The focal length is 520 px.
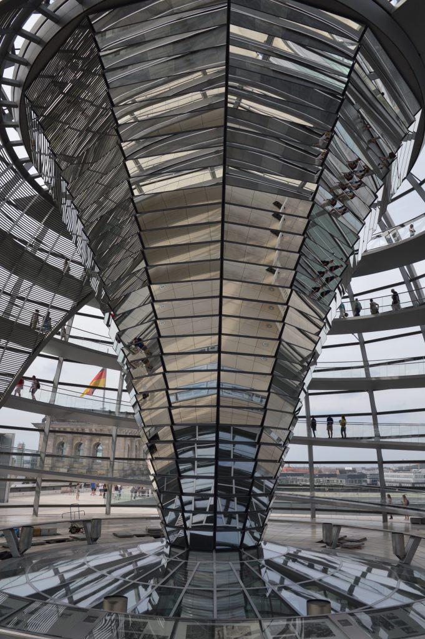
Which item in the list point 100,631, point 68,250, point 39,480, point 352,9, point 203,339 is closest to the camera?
point 100,631

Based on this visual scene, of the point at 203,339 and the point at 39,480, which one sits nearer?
the point at 203,339

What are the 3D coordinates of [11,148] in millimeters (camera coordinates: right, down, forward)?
(-6578, -5607, 17125)

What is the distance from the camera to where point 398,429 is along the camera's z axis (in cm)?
2789

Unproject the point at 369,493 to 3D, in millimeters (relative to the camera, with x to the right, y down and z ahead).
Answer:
(6994, 7760, 23359)

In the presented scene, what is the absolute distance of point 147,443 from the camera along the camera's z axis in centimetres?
1623

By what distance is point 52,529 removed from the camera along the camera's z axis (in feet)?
69.4

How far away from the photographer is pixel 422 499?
21328mm

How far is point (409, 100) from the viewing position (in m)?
14.3

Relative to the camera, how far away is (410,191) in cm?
2814

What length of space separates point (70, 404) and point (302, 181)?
19627mm

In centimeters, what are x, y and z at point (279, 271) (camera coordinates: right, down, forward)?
(186, -131, 1441)

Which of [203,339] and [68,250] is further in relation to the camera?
[68,250]

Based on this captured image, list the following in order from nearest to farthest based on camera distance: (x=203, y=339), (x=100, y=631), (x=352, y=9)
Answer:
1. (x=100, y=631)
2. (x=352, y=9)
3. (x=203, y=339)

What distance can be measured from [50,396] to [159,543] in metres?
13.8

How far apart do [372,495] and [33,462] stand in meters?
15.4

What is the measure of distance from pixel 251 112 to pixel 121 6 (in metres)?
3.69

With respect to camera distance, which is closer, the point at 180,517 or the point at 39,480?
the point at 180,517

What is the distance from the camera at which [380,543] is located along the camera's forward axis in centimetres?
2103

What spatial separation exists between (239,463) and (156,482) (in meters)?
3.10

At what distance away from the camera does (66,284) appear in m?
24.4

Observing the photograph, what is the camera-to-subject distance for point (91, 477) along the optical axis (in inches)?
985

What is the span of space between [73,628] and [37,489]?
25248 mm
